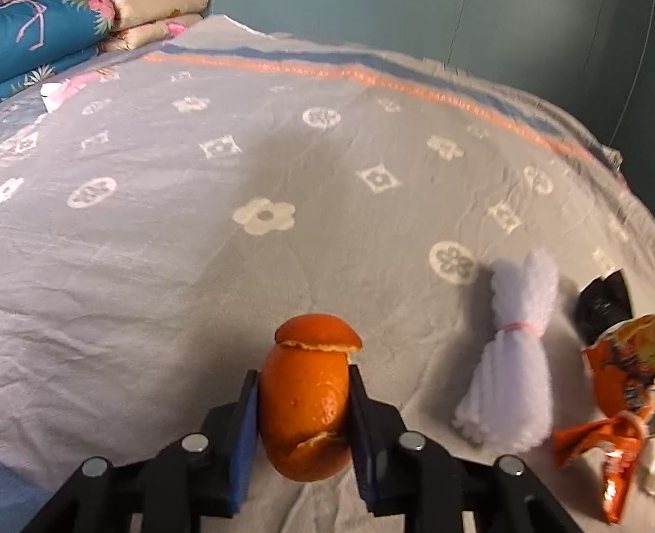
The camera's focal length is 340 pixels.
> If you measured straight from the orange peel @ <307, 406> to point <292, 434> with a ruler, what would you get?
About 1.0 cm.
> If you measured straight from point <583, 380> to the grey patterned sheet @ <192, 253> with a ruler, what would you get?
About 29.7 cm.
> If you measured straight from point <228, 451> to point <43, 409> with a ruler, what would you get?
About 12.2 cm.
